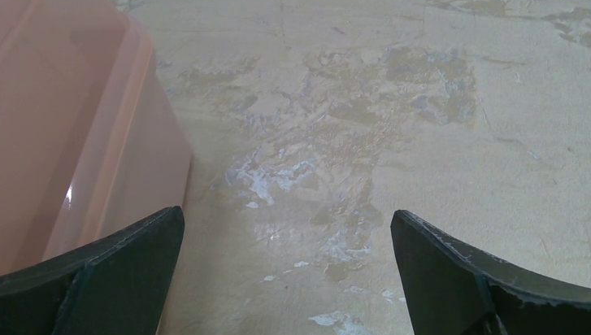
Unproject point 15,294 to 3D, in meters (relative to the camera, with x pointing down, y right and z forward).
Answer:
(0.023, -0.051, 0.065)

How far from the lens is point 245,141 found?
0.919ft

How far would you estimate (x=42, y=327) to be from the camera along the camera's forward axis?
70mm

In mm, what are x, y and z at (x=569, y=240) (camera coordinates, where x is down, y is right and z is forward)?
(46, 175, 219)

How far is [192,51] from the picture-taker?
334 millimetres

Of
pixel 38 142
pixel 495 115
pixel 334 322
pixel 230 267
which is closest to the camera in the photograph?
pixel 38 142

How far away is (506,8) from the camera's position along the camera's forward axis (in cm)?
31.9

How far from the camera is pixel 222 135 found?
28.5cm

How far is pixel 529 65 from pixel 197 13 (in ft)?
1.035

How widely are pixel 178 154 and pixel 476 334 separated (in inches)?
8.12

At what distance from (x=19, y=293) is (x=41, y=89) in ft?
0.282

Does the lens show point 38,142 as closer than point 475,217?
Yes

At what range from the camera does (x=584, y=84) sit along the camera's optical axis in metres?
0.271

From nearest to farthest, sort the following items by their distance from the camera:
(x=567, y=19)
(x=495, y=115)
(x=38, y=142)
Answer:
1. (x=38, y=142)
2. (x=495, y=115)
3. (x=567, y=19)

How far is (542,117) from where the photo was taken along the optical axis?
10.29 inches

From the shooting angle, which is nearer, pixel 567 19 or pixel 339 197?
pixel 339 197

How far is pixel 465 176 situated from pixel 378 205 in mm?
66

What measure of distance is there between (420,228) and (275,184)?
0.504ft

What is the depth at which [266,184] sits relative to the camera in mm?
260

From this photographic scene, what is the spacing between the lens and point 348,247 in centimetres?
23.2

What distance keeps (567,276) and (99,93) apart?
27.5cm

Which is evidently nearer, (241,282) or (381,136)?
(241,282)

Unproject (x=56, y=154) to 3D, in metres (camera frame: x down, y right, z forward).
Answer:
(-0.005, -0.087, 0.129)
